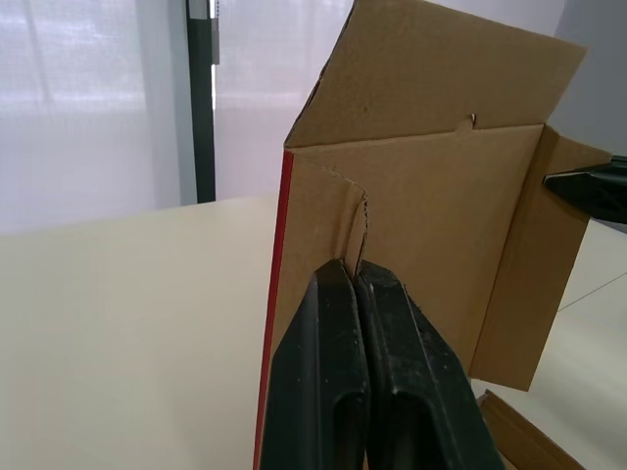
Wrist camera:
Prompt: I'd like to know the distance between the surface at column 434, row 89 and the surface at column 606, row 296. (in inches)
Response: About 18.6 inches.

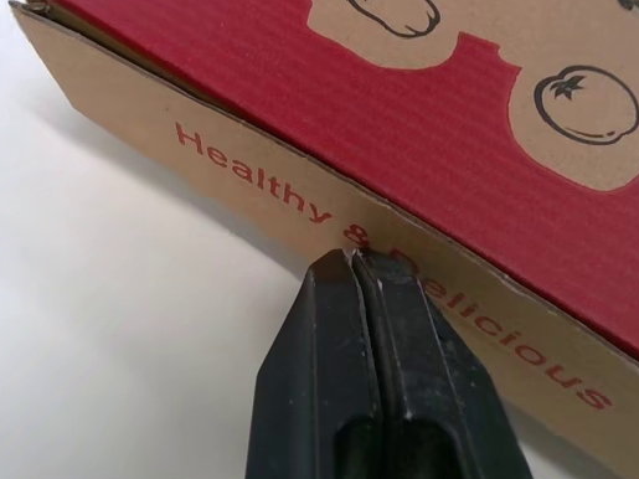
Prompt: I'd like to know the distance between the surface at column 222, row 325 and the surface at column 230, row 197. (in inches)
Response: About 1.3 inches.

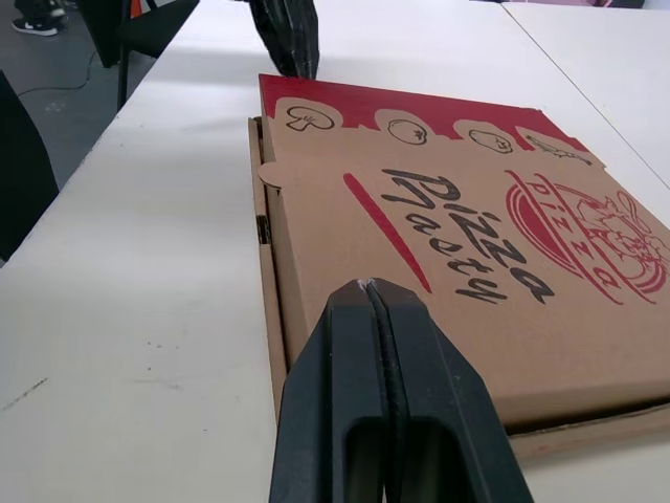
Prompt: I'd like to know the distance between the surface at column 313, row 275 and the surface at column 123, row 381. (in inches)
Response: About 4.1 inches.

